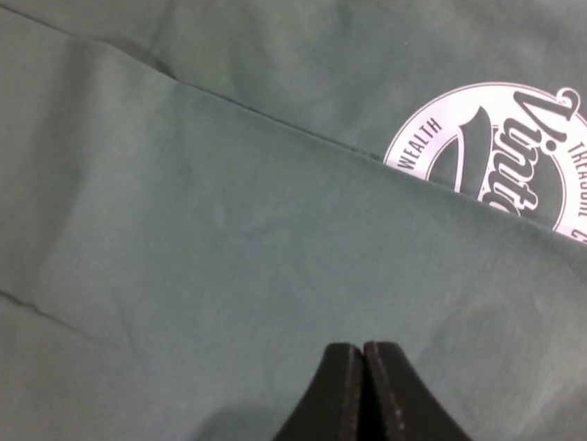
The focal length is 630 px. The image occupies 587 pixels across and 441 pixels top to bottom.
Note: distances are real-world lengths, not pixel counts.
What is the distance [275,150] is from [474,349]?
10.3 centimetres

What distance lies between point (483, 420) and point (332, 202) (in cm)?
9.3

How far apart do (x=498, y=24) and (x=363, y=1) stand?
52 millimetres

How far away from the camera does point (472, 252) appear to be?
8.76 inches

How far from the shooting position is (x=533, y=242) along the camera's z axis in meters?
0.22

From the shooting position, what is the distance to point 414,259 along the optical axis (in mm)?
226

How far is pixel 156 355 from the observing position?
0.24 meters

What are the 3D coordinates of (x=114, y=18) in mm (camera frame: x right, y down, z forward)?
(-73, -83, 267)

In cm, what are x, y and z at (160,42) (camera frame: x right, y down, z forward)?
(-5.3, -7.2, 26.1)

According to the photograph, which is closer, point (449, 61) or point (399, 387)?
point (399, 387)

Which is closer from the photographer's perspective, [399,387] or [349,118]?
[399,387]

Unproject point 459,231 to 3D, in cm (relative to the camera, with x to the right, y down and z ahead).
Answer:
(6.0, 0.4, 22.5)

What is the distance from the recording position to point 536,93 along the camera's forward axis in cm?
22.9

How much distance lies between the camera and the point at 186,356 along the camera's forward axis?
0.23 meters

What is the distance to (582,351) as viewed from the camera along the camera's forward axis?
0.21 m

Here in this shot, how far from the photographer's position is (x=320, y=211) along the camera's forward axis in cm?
23.6

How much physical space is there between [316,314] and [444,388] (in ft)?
0.17

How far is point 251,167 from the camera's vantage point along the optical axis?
0.24 meters

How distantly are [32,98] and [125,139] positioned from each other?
4.5 cm

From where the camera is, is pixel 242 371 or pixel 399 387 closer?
pixel 399 387

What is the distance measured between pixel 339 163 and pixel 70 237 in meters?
0.11
